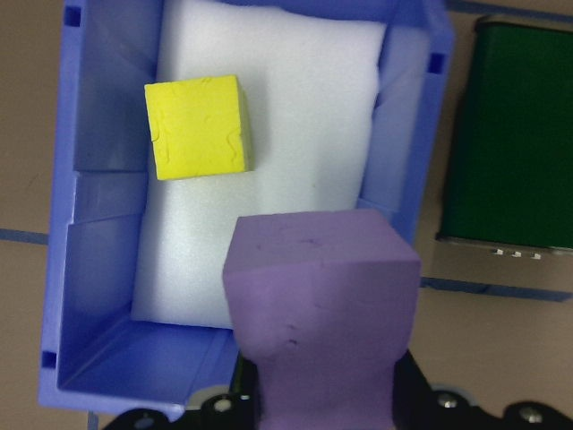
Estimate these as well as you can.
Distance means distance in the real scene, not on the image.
dist pixel (x=204, y=81) to pixel (x=100, y=156): 78 mm
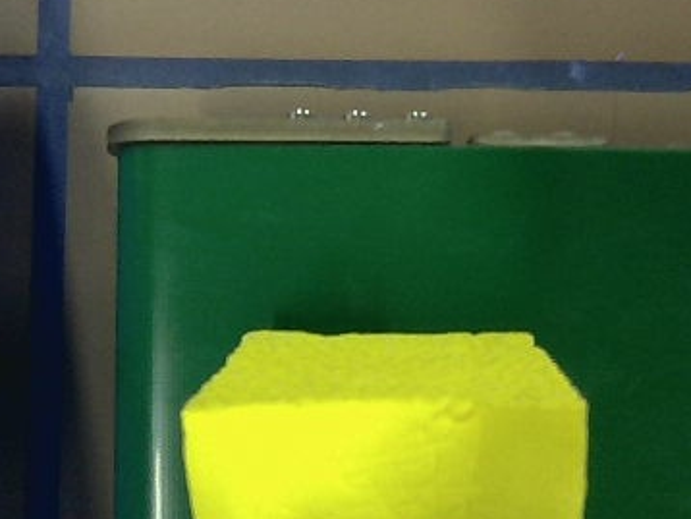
dist pixel (x=690, y=35) to pixel (x=524, y=220): 116 mm
